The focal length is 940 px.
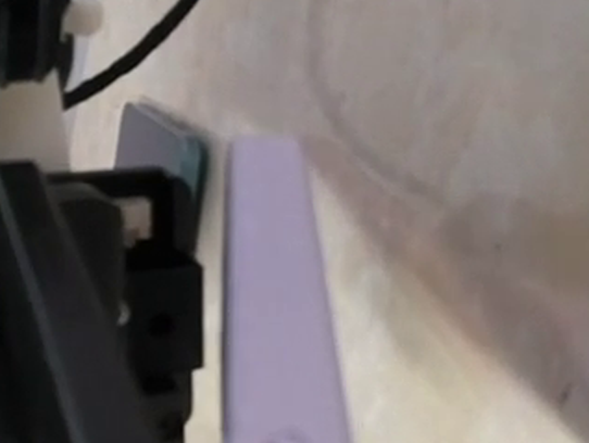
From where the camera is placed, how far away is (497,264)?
0.646 feet

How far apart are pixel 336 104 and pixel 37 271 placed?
0.575ft

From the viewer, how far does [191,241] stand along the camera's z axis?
21.8cm

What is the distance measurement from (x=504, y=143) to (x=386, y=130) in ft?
0.177

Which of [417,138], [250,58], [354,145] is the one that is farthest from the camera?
[250,58]

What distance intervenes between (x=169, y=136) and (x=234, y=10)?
65 millimetres

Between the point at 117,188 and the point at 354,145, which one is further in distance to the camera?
the point at 354,145

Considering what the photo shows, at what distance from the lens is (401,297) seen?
0.761ft

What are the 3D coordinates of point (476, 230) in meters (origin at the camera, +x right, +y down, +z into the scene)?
(0.040, 0.002, 0.205)

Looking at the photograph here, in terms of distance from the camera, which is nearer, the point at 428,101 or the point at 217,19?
the point at 428,101

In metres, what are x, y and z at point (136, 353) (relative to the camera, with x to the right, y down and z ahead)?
(-0.037, 0.031, 0.216)

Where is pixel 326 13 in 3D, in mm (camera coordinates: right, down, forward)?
(10, -64, 287)

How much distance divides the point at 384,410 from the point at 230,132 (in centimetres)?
15.7

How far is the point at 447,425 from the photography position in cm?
20.8

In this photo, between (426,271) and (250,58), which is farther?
(250,58)

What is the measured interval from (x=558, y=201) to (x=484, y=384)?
0.043 metres

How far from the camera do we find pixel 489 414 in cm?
19.4

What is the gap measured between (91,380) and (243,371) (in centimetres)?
1.6

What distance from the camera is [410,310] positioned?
227 millimetres

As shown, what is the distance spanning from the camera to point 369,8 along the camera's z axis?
26.1 cm

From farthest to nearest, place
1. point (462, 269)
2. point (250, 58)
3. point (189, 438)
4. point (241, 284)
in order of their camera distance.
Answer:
point (189, 438) → point (250, 58) → point (462, 269) → point (241, 284)

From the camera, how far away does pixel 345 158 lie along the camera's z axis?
0.878 ft

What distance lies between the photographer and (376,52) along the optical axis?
0.255 meters
